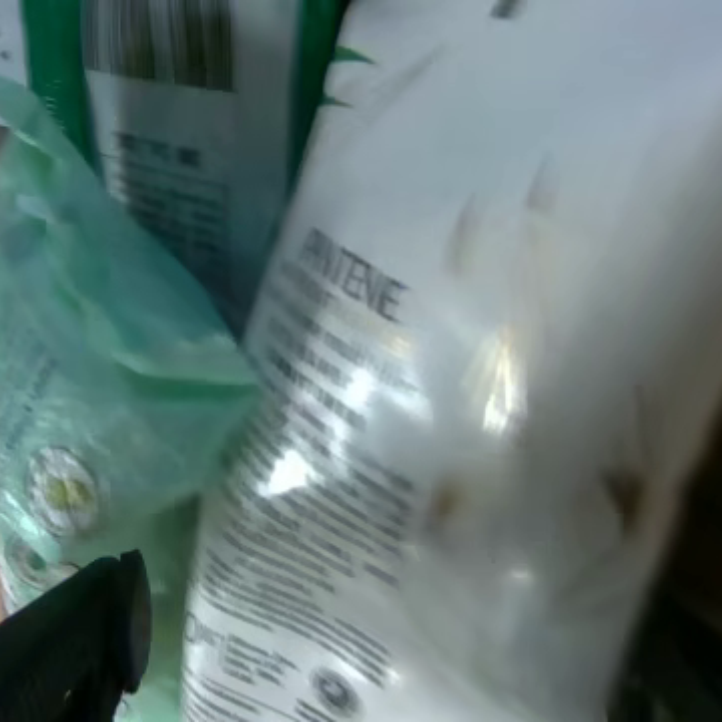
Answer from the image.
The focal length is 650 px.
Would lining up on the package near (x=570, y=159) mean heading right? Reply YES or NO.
YES
